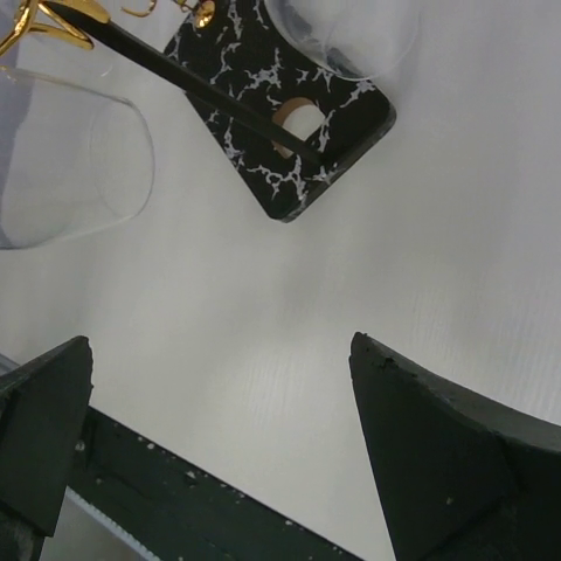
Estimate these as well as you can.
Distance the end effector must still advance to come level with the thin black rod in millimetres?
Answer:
155mm.
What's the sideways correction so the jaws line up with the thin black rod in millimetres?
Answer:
Left: 57mm.
